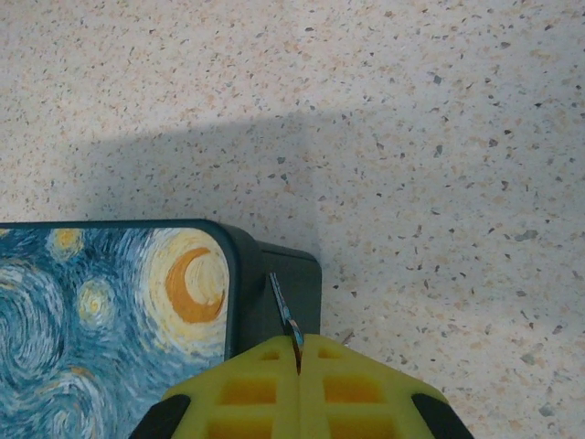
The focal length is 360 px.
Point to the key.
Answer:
[284, 312]

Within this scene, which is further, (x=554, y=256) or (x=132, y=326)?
(x=554, y=256)

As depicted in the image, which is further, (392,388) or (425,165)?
(425,165)

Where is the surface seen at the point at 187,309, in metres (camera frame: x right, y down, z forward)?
(-0.027, 0.022, 0.091)

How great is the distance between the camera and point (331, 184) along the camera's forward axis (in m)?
0.165

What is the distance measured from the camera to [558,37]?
0.454 ft

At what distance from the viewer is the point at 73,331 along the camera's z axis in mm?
105

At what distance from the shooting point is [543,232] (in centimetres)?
13.0

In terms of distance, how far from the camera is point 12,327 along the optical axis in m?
0.116

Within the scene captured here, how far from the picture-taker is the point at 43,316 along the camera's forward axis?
0.363 feet

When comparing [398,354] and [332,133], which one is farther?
[332,133]

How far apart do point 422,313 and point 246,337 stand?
83mm

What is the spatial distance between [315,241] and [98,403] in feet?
0.330

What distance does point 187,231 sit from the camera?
95 millimetres

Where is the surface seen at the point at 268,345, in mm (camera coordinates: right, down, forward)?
(-6, 29, 84)

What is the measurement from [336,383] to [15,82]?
33.7 cm

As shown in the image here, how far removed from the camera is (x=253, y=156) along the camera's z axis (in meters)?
0.183

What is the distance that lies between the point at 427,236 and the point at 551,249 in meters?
0.043
